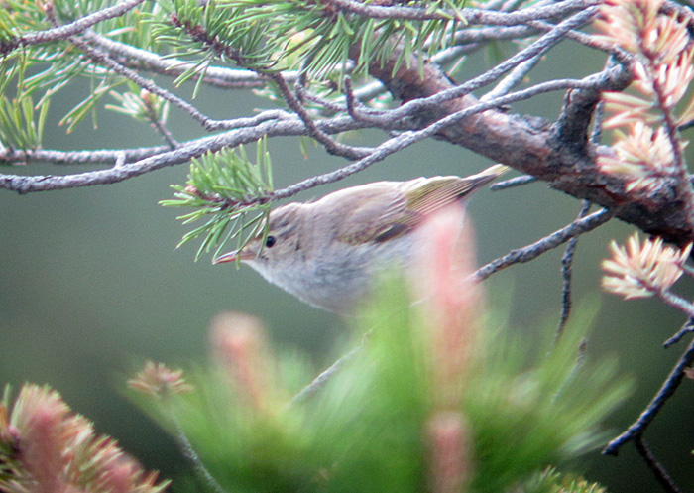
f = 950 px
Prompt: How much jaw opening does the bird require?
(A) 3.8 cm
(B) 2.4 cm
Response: (A) 3.8 cm

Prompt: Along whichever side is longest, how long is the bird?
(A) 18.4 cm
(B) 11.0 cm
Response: (B) 11.0 cm

